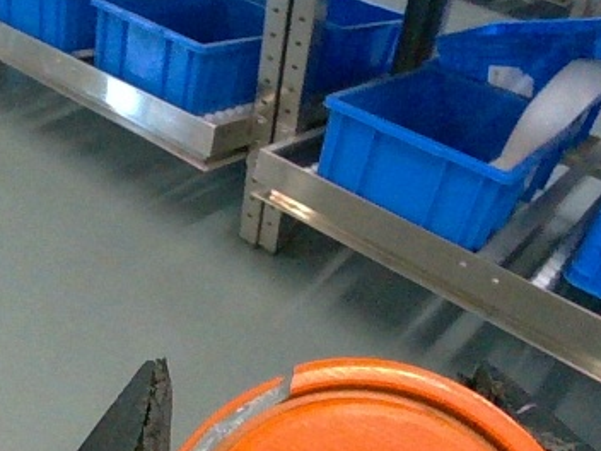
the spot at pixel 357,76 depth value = 77.1in.
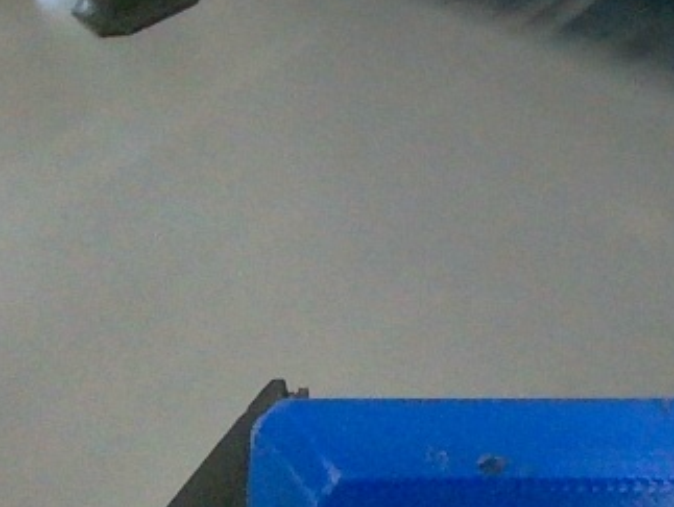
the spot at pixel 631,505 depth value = 2.5in.
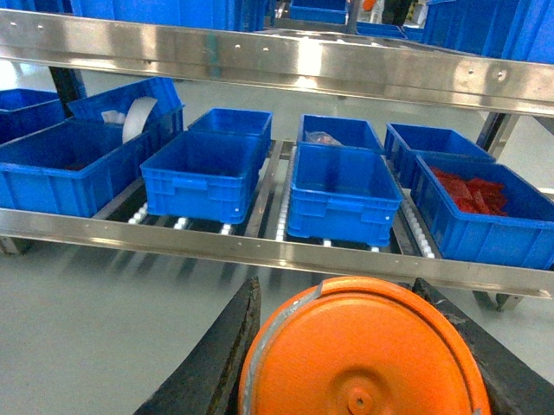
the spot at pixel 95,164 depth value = 40.5in.
